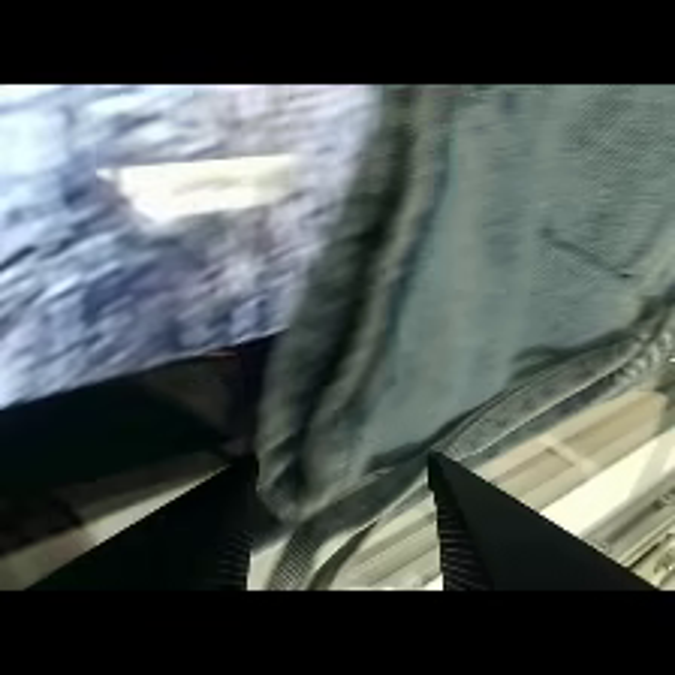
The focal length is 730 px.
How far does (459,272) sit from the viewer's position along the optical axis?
7.87 inches

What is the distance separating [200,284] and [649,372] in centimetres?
24.3

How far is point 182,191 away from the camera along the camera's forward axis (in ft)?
0.445

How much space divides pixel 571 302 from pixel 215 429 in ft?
0.450

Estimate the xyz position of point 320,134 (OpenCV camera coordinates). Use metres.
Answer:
(0.001, -0.044, 0.148)

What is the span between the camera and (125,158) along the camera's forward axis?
0.413ft

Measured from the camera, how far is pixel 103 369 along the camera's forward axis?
5.72 inches

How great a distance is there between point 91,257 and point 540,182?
0.421ft

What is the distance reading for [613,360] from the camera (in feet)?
0.954

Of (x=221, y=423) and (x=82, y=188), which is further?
(x=221, y=423)

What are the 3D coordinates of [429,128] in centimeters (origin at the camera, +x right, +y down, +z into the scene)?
(2.6, -5.1, 16.6)

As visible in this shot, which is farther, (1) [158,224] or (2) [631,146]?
(2) [631,146]

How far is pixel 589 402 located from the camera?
0.297 meters

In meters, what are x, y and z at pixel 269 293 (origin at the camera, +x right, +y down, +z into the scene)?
(-0.010, -0.012, 0.162)

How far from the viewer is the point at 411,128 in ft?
0.533

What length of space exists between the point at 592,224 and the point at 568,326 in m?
0.040

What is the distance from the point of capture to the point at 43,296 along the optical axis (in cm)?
12.9

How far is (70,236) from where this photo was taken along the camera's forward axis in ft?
0.415

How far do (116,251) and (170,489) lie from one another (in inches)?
2.60

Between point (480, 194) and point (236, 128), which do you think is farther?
point (480, 194)

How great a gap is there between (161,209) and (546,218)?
12.4 cm
